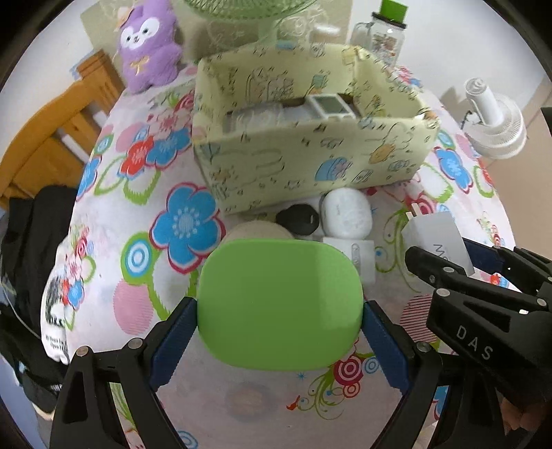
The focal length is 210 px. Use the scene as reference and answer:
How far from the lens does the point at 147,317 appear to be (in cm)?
16.7

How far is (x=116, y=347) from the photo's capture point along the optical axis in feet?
0.507

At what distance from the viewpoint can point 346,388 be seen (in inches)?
5.82

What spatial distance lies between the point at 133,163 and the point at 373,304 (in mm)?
309

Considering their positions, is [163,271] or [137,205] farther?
[137,205]

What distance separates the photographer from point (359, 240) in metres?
0.174

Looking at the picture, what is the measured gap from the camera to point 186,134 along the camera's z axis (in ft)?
0.769

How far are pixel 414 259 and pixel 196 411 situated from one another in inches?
8.89

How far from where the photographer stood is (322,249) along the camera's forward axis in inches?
4.40

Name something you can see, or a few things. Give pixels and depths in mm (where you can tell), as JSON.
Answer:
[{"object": "purple plush", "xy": [148, 48]}, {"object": "white desk fan", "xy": [493, 124]}, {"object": "wooden chair", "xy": [51, 131]}, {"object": "green lid", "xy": [394, 11]}, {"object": "flat green case", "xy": [279, 311], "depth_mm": 102}, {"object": "flowered tablecloth", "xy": [114, 172], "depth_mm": 222}]

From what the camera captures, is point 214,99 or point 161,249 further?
point 161,249

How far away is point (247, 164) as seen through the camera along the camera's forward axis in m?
0.129

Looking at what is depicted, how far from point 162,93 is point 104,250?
298mm

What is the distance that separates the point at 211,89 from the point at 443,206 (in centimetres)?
28.6

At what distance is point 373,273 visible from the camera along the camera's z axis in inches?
6.14

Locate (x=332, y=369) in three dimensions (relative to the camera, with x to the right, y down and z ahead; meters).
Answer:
(0.047, 0.110, 0.154)

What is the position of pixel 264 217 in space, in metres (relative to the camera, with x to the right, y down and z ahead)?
(-0.012, -0.022, 0.195)

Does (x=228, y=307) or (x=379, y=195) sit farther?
(x=379, y=195)
